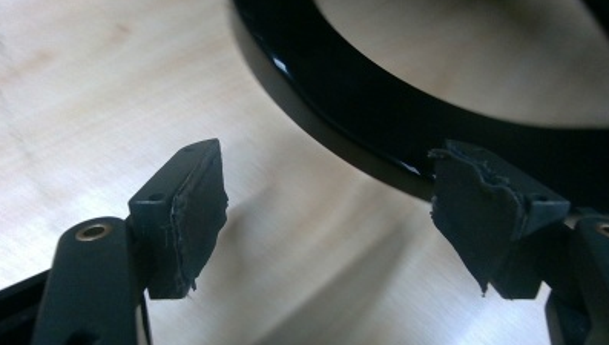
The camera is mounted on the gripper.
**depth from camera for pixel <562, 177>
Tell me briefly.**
Estimated at 4.8 in.

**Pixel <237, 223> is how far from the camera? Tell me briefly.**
4.4 in from the camera.

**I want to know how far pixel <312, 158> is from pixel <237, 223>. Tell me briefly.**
Looks like 1.5 in.

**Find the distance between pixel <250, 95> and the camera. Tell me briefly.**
5.4 in or so.

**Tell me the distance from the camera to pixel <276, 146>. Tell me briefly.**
About 5.0 in from the camera.

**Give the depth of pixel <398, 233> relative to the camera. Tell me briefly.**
Close to 4.6 in.

